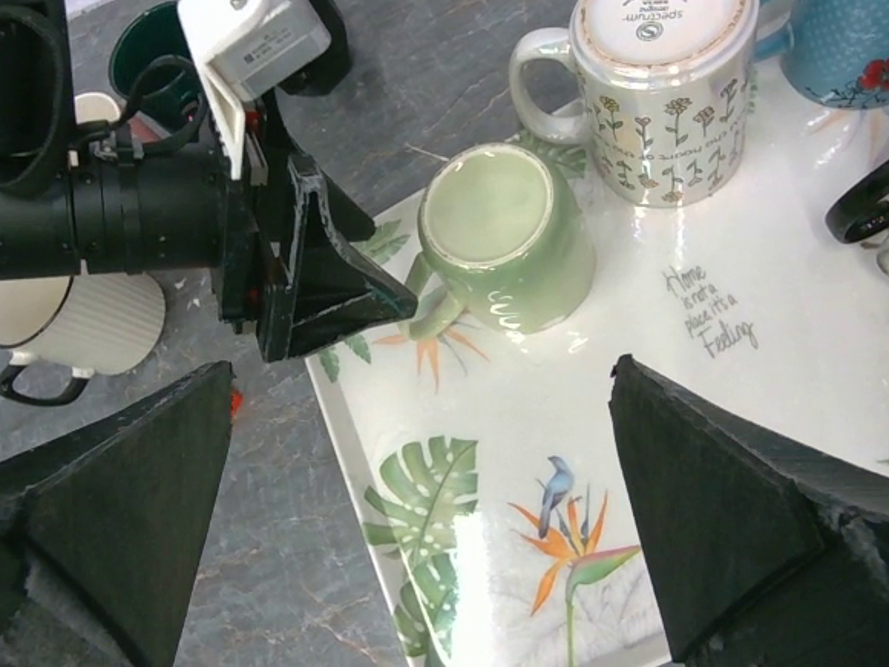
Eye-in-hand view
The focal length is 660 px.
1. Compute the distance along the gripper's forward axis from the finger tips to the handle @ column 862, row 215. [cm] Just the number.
15.4
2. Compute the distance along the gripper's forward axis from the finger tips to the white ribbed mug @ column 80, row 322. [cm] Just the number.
18.7
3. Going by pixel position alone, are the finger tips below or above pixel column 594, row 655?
above
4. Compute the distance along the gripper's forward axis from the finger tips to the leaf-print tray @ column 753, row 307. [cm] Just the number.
14.6
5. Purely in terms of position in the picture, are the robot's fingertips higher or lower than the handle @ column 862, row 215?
lower
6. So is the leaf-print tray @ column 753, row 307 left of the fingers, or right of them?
right
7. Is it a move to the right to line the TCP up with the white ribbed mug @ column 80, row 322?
no
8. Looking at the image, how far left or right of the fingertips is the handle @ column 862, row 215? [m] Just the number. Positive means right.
0.214
